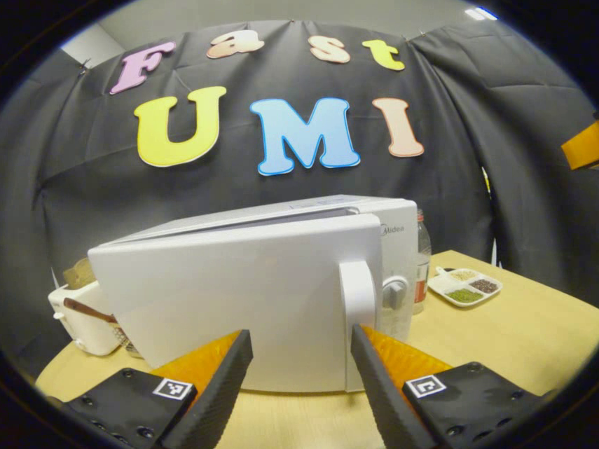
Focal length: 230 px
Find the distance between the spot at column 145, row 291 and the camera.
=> 0.179 m
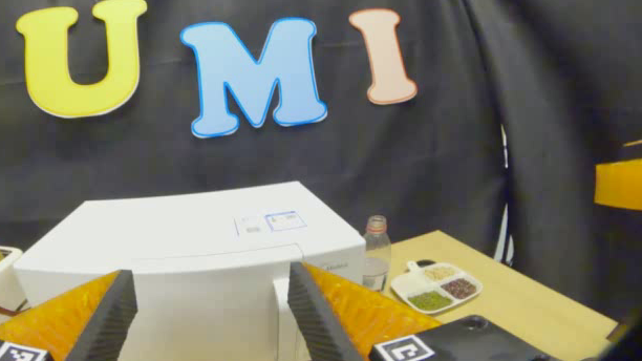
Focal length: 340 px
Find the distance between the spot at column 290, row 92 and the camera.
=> 0.821 m
